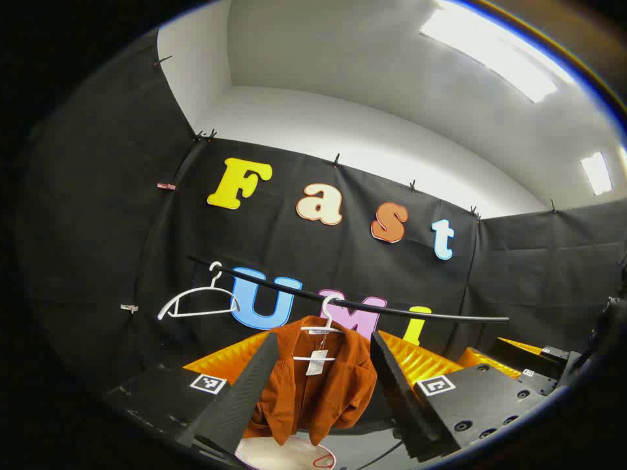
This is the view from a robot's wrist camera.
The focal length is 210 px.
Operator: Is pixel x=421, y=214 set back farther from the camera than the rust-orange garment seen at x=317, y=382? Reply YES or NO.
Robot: YES
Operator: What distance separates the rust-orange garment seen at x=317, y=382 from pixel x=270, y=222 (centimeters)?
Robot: 80.1 cm
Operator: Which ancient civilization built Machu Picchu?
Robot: Machu Picchu was built by the Inca.
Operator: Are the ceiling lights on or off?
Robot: Switched on
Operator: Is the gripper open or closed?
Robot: The gripper is open, with its jaws apart.
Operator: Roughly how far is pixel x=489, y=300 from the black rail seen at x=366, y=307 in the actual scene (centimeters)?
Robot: 95.3 cm
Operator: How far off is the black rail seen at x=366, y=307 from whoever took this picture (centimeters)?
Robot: 42.4 cm
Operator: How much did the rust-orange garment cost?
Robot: I can't tell from the photo how much the garment cost.
